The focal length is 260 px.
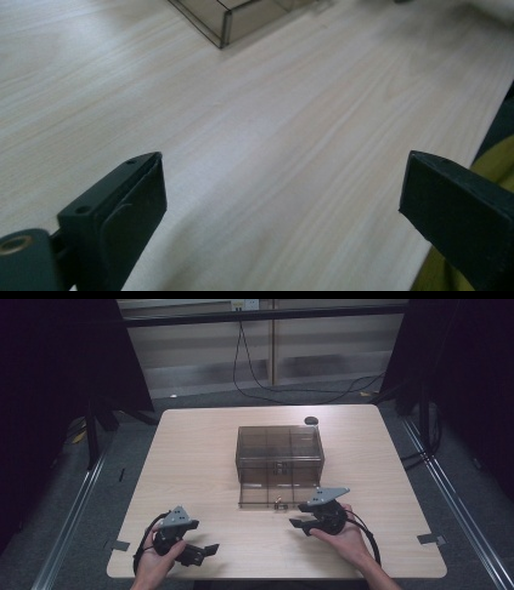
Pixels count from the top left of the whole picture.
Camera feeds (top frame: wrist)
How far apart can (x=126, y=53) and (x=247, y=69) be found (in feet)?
0.27

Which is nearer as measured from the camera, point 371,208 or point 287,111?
point 371,208

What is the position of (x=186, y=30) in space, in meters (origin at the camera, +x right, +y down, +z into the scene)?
(-0.050, -0.084, 0.192)

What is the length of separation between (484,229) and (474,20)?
12.25 inches

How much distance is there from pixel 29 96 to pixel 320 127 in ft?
0.56

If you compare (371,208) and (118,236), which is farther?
(371,208)

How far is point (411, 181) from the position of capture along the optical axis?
3.47 inches

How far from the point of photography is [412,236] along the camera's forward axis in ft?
0.48

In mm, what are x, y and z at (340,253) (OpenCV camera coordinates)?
(44, 56, 134)

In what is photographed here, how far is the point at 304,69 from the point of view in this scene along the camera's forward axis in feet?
0.64

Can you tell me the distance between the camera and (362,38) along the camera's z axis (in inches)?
8.90

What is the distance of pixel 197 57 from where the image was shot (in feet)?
0.59

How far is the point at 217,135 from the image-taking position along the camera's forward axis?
15.5cm

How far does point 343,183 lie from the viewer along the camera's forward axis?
154mm

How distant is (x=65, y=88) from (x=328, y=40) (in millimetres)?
191

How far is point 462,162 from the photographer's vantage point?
6.99 inches

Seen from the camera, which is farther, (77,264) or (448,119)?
(448,119)
